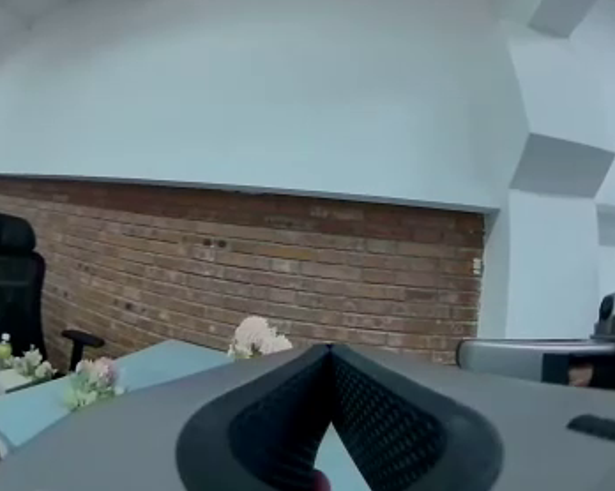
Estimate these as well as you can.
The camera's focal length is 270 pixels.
(1) how far is the spot at pixel (327,45) from the spot at pixel (347,112) in real life
In centimetres, please. Digits only.
Solution: 36.3
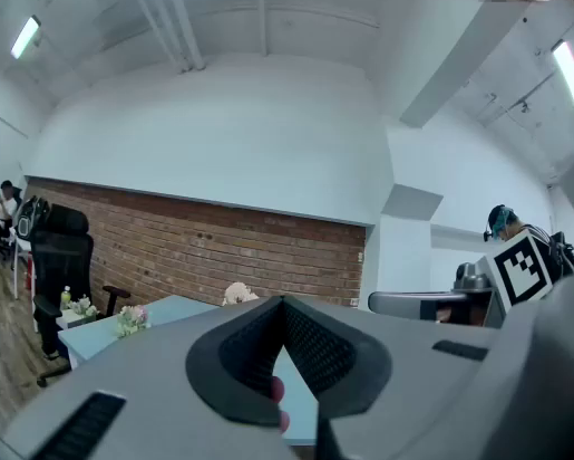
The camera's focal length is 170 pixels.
(2) how far is the spot at pixel (234,157) from the spot at pixel (406,237) in real life
In centimetres, please. Digits only.
Solution: 121.1
